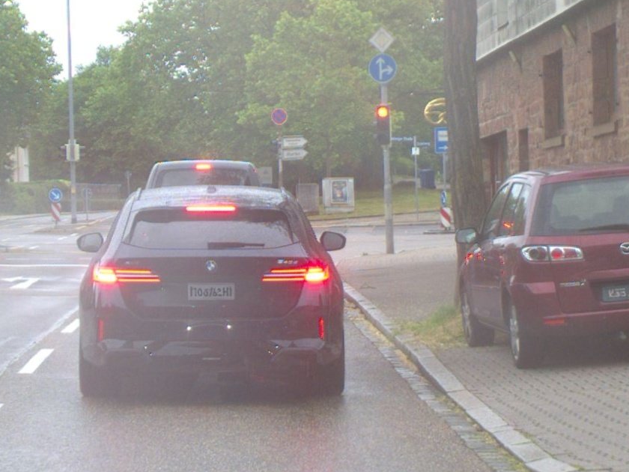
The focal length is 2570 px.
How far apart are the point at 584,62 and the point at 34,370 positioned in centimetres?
1757

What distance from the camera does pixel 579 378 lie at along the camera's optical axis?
1905 cm

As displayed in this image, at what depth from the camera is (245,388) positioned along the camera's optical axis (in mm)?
17369

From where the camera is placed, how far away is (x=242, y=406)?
57.1 feet

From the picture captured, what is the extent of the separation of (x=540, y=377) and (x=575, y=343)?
0.40m

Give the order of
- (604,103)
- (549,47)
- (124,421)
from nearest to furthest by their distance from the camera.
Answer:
(124,421), (604,103), (549,47)

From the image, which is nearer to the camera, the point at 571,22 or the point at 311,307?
the point at 311,307

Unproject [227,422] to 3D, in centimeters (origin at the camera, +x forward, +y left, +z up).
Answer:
(1725, 59, -125)

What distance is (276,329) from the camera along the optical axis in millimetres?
17342

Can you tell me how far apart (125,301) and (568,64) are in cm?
2067

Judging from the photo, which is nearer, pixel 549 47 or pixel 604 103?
pixel 604 103

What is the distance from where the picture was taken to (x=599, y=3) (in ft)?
108

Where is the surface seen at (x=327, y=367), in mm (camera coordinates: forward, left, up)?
(17414, -90, -884)

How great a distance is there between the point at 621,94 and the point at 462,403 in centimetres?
1565

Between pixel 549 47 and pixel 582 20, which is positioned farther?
pixel 549 47

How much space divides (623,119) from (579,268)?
14.5m

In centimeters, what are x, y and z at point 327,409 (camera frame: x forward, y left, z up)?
(1748, -9, -117)

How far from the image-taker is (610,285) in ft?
62.8

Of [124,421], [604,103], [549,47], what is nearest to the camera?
[124,421]

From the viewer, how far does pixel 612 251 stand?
19157 mm

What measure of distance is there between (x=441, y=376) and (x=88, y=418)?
4.64m

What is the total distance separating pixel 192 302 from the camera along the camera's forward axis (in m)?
17.3

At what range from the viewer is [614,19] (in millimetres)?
33196
